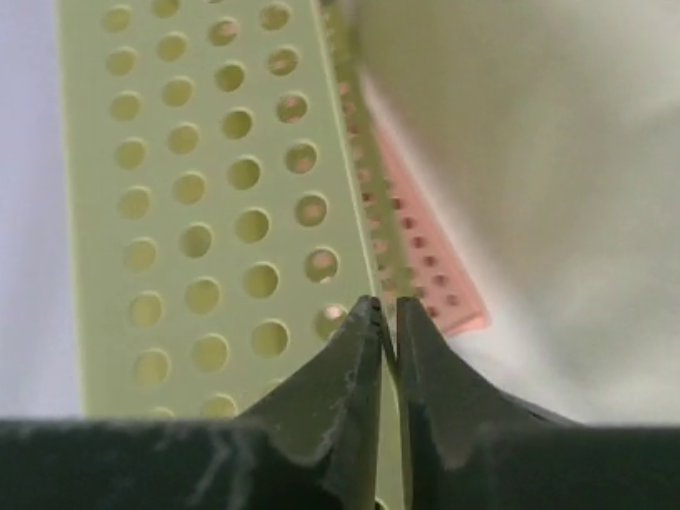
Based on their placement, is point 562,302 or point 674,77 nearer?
point 674,77

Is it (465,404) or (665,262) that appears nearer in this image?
(465,404)

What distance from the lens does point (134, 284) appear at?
173 mm

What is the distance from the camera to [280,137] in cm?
17.7

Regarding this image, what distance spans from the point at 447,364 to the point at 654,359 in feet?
0.573

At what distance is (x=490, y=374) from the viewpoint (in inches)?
19.20

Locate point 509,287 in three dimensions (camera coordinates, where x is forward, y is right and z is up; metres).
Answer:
(0.351, 0.093, -0.018)

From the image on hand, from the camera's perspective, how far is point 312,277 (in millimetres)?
167

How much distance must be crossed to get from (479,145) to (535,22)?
95 millimetres

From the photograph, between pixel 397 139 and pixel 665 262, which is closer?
pixel 665 262

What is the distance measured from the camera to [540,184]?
0.831 ft

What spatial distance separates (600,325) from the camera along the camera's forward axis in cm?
26.8

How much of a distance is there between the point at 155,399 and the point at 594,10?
154 millimetres

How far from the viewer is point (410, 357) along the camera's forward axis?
105mm

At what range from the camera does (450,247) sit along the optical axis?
41.3cm

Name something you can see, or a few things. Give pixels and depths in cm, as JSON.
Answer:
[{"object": "green basket", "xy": [194, 130], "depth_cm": 18.2}]

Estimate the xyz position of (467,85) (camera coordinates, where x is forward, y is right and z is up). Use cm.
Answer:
(26.9, 5.4, 7.2)

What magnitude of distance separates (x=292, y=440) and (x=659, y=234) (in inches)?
6.47
